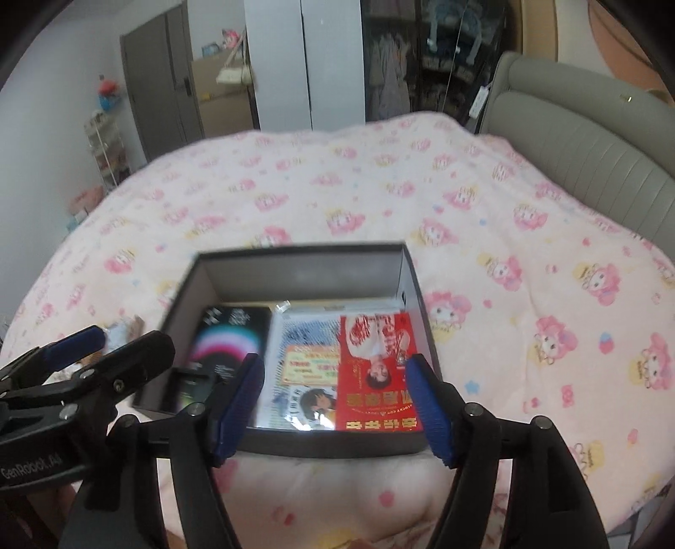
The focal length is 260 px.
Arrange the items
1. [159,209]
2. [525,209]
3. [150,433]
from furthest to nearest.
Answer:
1. [159,209]
2. [525,209]
3. [150,433]

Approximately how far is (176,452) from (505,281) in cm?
46.0

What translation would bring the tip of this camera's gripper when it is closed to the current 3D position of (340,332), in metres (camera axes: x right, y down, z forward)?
(0.007, 0.020, 0.181)

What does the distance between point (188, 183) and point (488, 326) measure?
922mm

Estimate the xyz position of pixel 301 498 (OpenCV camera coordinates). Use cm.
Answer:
(-3.2, 21.3, 19.6)

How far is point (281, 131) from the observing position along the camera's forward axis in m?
1.620

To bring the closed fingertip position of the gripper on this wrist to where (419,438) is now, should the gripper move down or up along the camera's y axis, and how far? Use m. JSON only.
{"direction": "down", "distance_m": 0.089}

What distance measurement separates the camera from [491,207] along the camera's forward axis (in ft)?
1.555

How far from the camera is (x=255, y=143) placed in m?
0.911

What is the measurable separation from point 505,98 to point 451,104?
0.824 m

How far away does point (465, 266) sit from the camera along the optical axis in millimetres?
406

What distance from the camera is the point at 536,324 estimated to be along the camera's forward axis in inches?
11.61

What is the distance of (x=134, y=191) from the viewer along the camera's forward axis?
75.0 cm

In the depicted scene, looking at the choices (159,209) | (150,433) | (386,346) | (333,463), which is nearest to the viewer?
(150,433)

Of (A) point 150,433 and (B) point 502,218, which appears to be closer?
(A) point 150,433

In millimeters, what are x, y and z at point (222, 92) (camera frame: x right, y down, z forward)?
(-822, -1441, 1392)

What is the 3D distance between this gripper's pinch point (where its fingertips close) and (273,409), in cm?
16.5

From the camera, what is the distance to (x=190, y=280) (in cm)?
31.4

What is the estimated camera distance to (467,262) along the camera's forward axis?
16.22 inches

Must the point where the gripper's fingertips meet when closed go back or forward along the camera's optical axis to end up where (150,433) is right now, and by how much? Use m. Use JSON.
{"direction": "back", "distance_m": 0.068}

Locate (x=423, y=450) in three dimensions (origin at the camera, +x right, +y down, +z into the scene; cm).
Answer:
(9.4, 17.0, 21.9)

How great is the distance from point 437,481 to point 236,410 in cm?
23.8

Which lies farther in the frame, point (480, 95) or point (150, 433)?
point (480, 95)

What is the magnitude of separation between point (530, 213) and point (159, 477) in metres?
0.757

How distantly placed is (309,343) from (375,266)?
5.34 inches

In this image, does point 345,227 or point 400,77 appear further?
point 400,77

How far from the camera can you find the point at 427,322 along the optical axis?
240 mm
